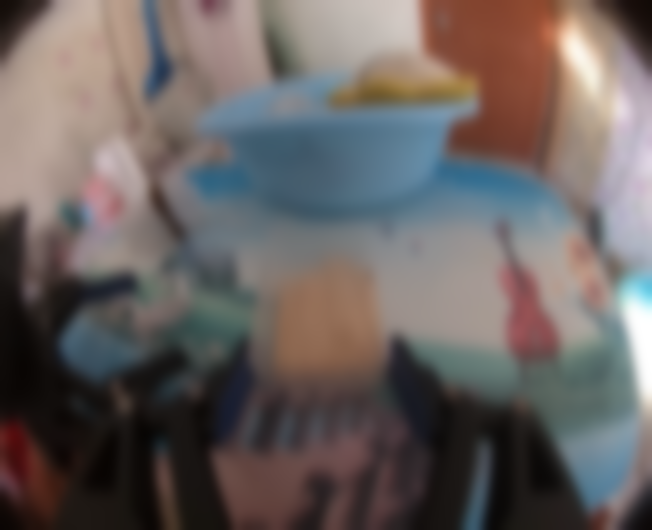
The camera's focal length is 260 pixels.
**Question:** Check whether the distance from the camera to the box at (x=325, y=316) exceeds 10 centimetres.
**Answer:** Yes.

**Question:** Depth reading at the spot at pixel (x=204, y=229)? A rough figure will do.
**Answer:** 22 centimetres.

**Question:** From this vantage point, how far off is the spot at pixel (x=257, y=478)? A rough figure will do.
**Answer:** 9 centimetres.

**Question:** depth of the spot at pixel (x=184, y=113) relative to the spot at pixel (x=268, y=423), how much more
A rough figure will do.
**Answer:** 62 centimetres.

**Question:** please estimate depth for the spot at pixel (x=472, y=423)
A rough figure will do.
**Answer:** 6 centimetres.

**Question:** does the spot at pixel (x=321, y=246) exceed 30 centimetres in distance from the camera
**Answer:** No.

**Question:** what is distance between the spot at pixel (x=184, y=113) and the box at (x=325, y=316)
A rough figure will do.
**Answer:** 99 centimetres.

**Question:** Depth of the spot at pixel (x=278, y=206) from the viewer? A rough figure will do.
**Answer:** 23 centimetres.

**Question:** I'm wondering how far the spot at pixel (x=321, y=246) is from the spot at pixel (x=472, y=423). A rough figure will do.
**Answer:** 15 centimetres.

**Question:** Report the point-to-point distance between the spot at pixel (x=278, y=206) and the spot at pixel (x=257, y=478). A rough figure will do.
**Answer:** 21 centimetres.

